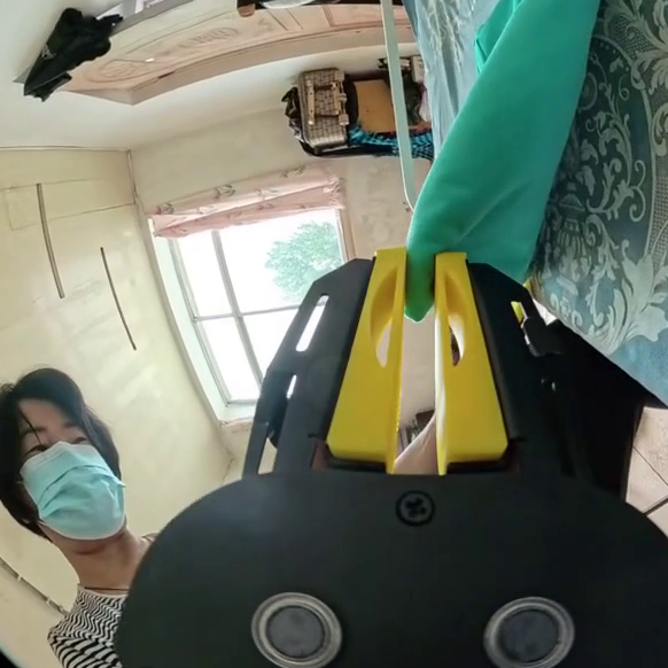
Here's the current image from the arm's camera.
Q1. Range to the spot at (185, 478)? Tell me briefly.
A1. The camera is 436 cm from the spot at (185, 478).

Q2. Looking at this photo, what's the depth of the spot at (298, 21)? Tell me briefly.
A2. Maybe 133 cm.

Q3. Which is the closer of the two, the spot at (156, 365) or the spot at (538, 498)? Tell me briefly.
A3. That's the spot at (538, 498).

Q4. Tell me the distance between the camera and the spot at (613, 153). Tell me briefly.
A4. It's roughly 19 cm from the lens.

